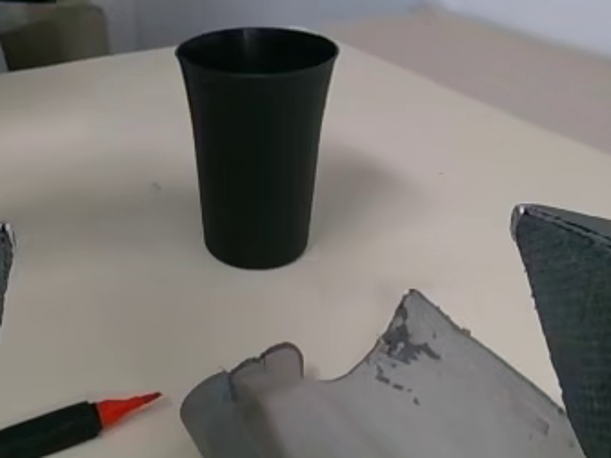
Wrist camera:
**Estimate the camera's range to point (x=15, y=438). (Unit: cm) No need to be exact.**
26 cm

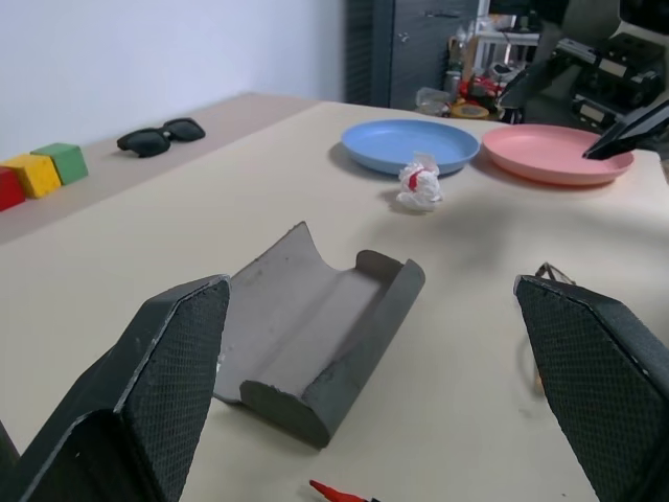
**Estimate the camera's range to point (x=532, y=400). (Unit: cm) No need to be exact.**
24 cm

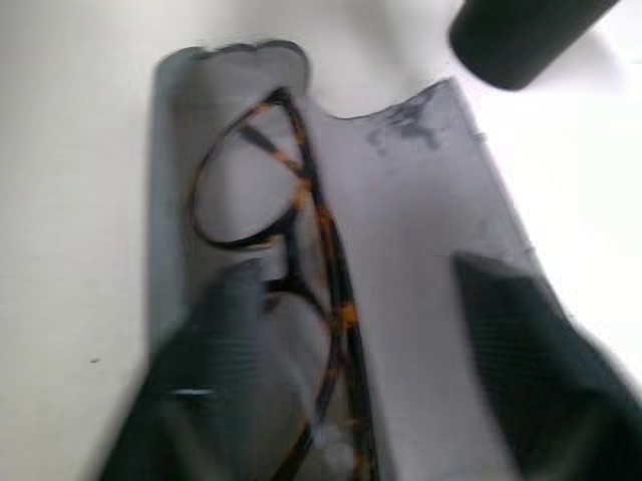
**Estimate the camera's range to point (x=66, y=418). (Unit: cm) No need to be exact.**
10 cm

